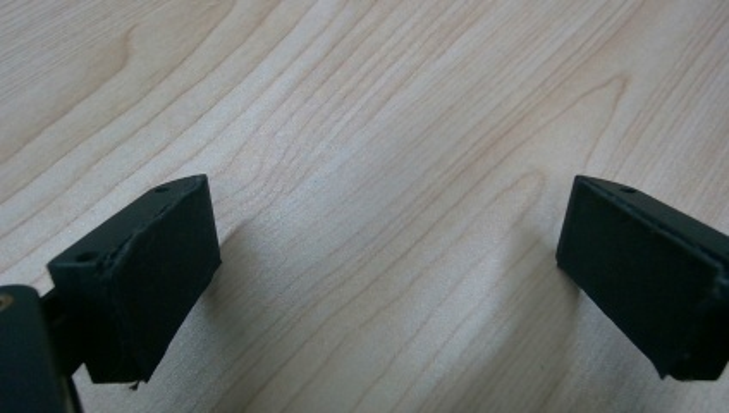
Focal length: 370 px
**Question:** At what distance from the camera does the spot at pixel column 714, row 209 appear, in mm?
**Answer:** approximately 104 millimeters

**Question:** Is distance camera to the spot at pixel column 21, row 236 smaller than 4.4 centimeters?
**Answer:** no

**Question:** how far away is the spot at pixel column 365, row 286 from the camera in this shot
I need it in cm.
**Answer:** approximately 9.5 centimeters

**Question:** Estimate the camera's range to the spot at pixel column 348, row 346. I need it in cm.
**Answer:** approximately 9.0 centimeters

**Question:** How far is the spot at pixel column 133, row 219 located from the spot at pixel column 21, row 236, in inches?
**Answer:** approximately 2.5 inches

